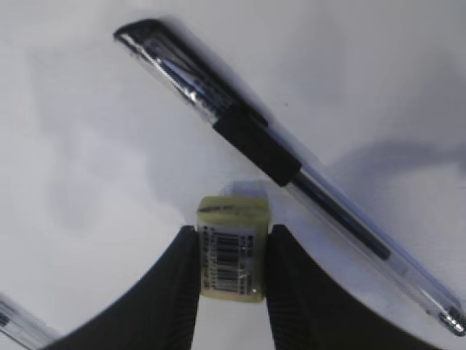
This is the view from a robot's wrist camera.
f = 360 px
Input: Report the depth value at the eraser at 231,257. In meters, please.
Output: 0.107 m
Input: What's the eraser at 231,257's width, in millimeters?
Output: 19 mm
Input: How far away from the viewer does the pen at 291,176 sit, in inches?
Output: 4.5 in
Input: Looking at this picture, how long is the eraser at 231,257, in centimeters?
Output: 3.3 cm
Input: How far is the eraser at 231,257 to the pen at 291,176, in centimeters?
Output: 3.2 cm
